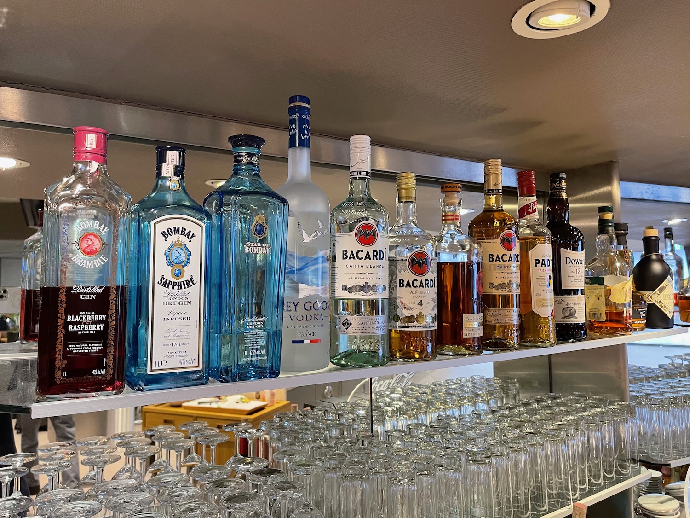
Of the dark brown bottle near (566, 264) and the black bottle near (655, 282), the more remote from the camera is the black bottle.
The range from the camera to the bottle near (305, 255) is 82 centimetres.
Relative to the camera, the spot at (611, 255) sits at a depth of 133 centimetres.
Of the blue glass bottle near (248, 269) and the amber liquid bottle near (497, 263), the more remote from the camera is the amber liquid bottle.
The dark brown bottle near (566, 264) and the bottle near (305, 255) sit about 53 centimetres from each other.
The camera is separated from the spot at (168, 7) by 73 centimetres.
